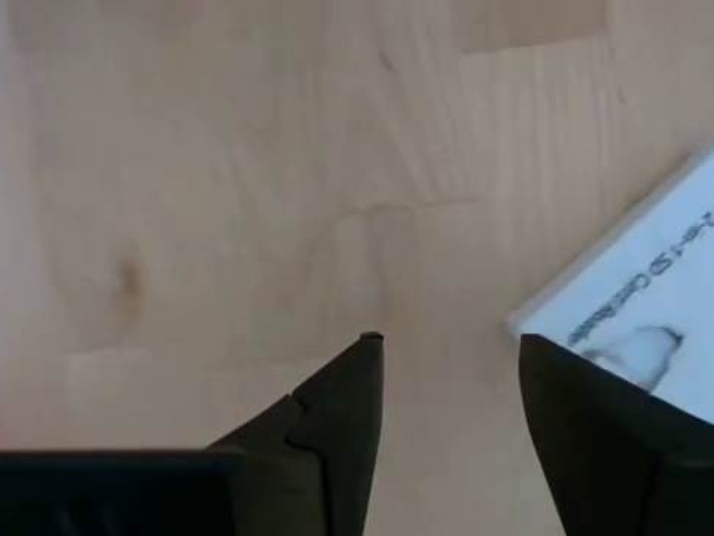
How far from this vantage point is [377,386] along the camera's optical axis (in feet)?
0.29

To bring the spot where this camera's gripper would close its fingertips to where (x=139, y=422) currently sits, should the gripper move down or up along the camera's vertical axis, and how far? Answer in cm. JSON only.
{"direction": "down", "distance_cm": 3.0}

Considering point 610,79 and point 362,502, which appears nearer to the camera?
point 362,502

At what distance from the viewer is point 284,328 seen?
0.15 meters

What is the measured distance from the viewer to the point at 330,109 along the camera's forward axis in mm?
154

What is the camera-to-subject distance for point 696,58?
0.463 feet

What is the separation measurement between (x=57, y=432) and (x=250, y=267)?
82 millimetres

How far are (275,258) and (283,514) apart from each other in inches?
4.52

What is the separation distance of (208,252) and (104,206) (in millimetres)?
37

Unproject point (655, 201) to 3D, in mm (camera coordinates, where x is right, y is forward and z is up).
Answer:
(88, 134, 20)

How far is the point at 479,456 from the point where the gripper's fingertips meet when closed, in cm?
6.0

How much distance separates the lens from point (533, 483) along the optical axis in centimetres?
14.7

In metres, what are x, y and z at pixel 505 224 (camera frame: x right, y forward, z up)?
(0.047, 0.148, 0.014)

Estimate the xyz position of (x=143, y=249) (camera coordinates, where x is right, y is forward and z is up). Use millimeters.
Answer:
(-68, 160, 6)

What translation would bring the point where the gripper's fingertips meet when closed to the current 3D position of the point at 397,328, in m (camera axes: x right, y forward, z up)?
(-0.008, 0.044, 0.000)

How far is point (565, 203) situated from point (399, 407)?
0.08m

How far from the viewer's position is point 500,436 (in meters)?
0.15

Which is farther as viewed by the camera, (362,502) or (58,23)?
(58,23)

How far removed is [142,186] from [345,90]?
72 mm

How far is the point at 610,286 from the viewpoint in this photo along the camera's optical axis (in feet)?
0.43

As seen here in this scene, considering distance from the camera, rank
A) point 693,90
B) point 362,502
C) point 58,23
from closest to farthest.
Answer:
point 362,502
point 693,90
point 58,23

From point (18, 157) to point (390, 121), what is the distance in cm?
12.0

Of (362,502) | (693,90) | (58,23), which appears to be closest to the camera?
(362,502)

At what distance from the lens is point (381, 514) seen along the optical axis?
0.15m

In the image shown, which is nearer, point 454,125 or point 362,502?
point 362,502

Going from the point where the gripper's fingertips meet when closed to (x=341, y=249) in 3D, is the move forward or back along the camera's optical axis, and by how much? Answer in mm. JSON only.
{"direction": "forward", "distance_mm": 46}

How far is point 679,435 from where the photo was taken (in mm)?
57
